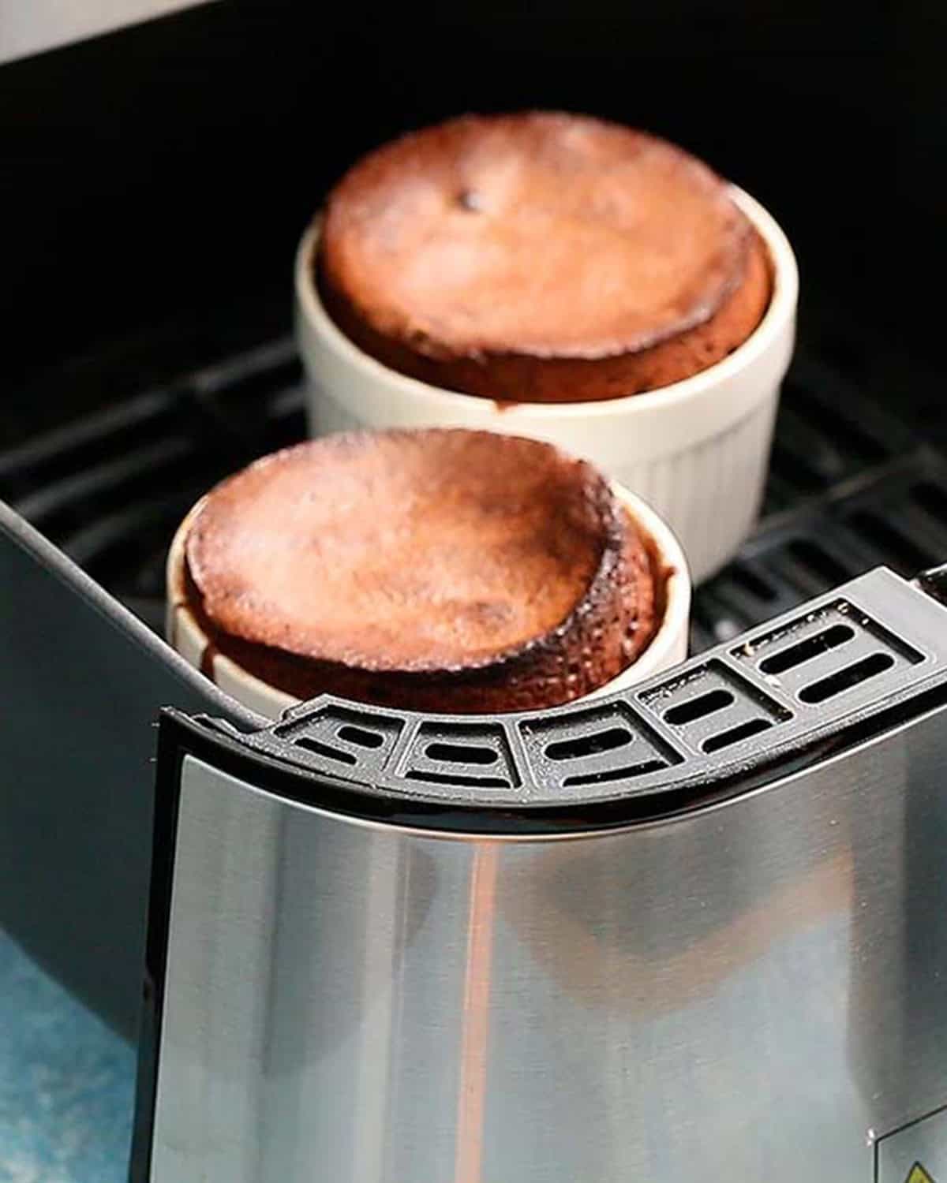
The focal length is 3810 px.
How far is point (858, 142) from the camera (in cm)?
79.2
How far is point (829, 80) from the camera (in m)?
0.790
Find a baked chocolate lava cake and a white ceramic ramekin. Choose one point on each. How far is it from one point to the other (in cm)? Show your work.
Baked chocolate lava cake: pixel (423, 572), depth ~ 66.0 cm
White ceramic ramekin: pixel (281, 700), depth ~ 63.6 cm
Offset across the image ~ 3.2 cm
Depth offset = 66.0 - 63.6 = 2.4 cm
Distance = sqrt(offset across the image**2 + depth offset**2) = sqrt(3.2**2 + 2.4**2) = 4.0 cm
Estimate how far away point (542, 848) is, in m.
0.542
